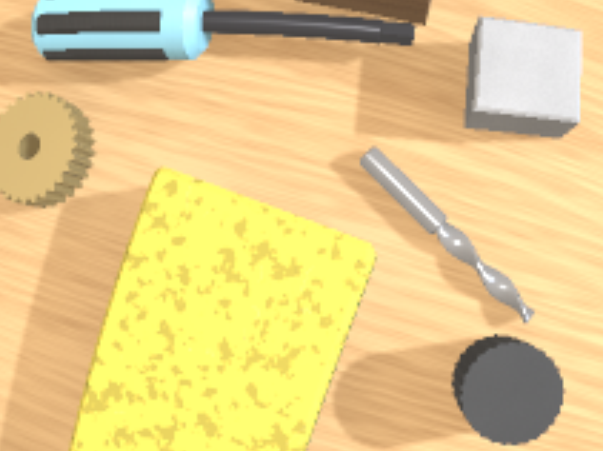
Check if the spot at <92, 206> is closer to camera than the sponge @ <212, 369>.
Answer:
No
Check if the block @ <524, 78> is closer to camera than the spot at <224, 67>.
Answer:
Yes
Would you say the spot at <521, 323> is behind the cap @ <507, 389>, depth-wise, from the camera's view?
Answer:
Yes
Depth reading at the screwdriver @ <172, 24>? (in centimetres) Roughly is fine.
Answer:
18 cm
